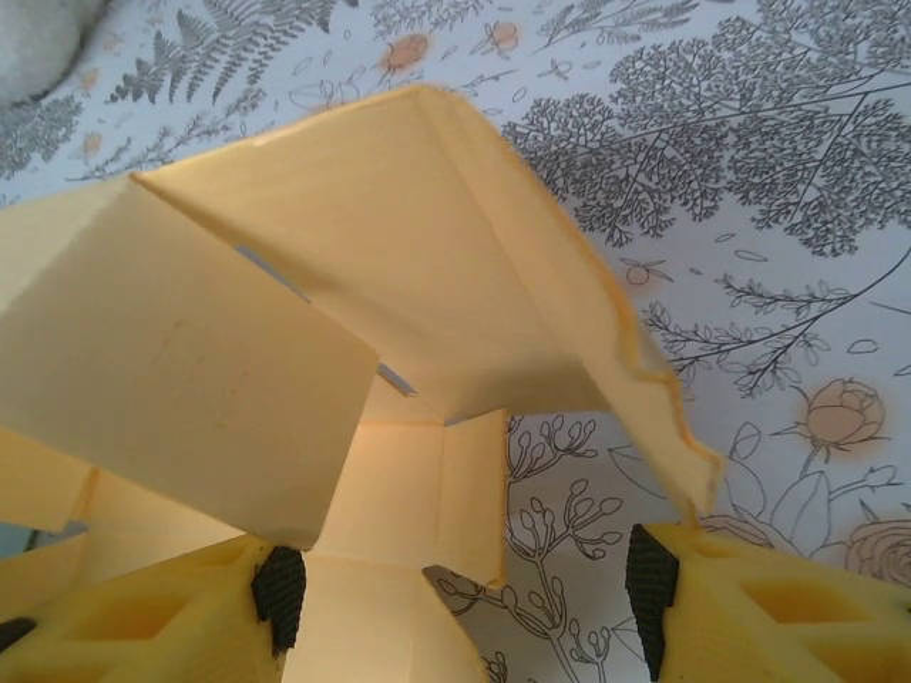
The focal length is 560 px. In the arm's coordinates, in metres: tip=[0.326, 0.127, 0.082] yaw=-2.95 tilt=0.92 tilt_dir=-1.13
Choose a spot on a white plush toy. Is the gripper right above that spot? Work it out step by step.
White plush toy: at (43, 32)
Going straight down, the gripper lands at: (543, 570)
Error right in the picture ~ -0.248 m
Error up in the picture ~ 0.282 m
Picture right, in the arm's axes = (cos(yaw), sin(yaw)) = (cos(-2.95), sin(-2.95)) = (-0.982, -0.190)
Picture up, in the arm's axes = (-sin(yaw), cos(yaw)) = (0.190, -0.982)
Move = error right * picture right + error up * picture up = -0.248 * (-0.982, -0.190) + 0.282 * (0.190, -0.982) = (0.297, -0.230) m
Target = tip + move = (0.326, 0.127) + (0.297, -0.230) = (0.623, -0.103) m
Length of the move = sqrt(0.297**2 + (-0.230)**2) = 0.376 m
Lined up (within 0.02 m)? 0.376 >= 0.02, so no
